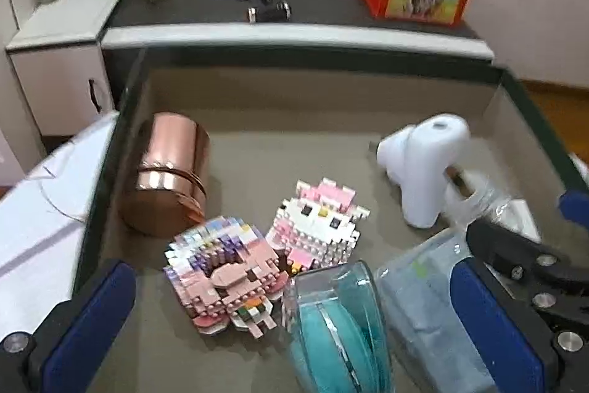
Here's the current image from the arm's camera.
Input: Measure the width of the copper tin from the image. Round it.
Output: 0.04 metres
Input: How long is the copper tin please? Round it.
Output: 0.07 metres
